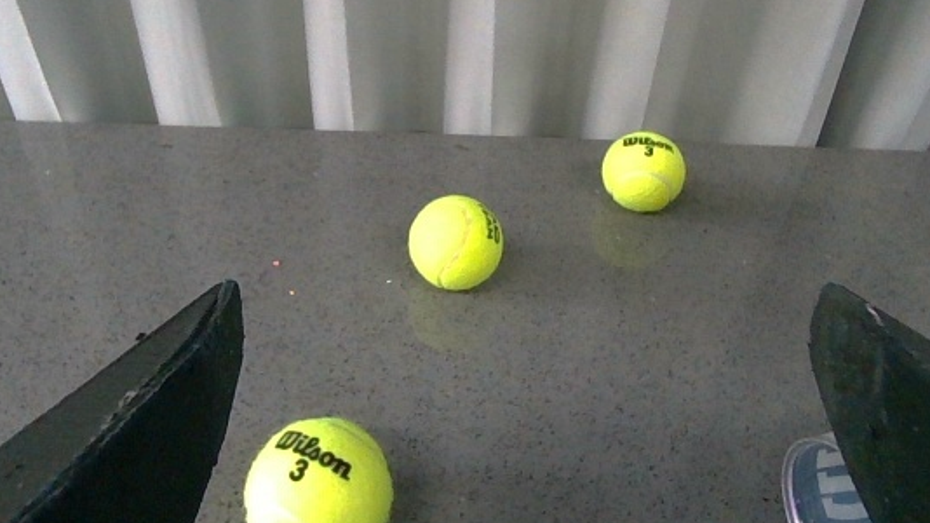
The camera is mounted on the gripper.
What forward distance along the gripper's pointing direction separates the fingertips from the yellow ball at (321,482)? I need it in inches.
4.6 in
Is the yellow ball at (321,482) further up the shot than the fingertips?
no
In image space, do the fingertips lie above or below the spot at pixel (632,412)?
above
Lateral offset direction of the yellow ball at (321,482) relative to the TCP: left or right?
left
